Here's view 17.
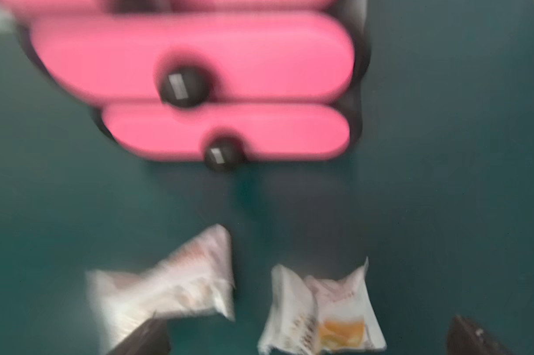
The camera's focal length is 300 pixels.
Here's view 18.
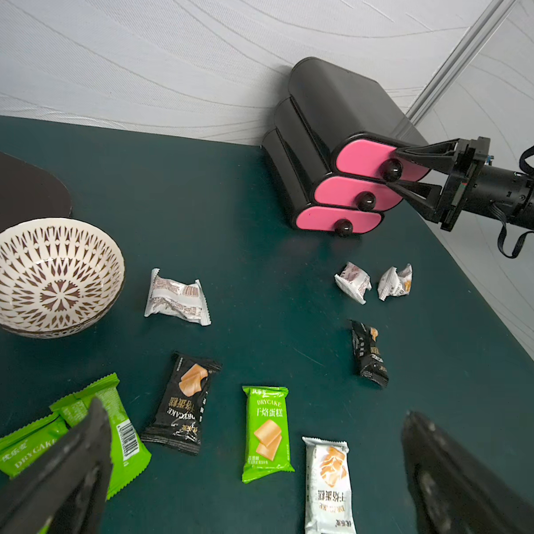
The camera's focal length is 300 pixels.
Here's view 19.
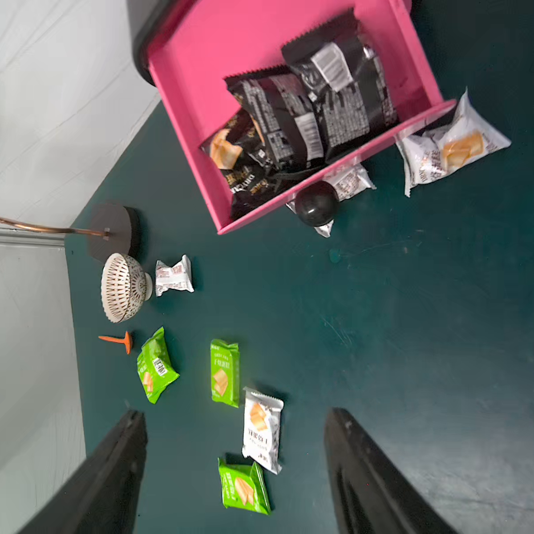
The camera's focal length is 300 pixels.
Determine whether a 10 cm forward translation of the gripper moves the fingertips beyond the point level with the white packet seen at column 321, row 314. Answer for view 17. yes
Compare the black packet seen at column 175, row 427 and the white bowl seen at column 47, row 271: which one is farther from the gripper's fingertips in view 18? the white bowl
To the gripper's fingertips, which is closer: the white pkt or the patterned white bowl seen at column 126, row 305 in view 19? the white pkt
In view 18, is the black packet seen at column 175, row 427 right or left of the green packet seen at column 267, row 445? left
